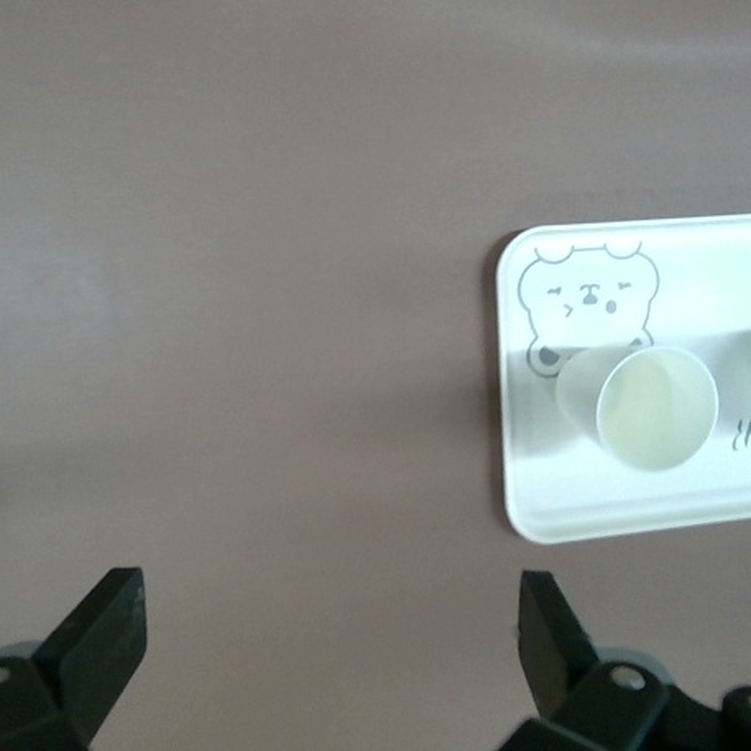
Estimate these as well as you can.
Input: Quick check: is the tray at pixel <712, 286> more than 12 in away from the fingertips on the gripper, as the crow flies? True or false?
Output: true
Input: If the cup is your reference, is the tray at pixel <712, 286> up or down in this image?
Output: up
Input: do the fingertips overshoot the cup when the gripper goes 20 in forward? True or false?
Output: true
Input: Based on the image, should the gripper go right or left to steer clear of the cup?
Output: left
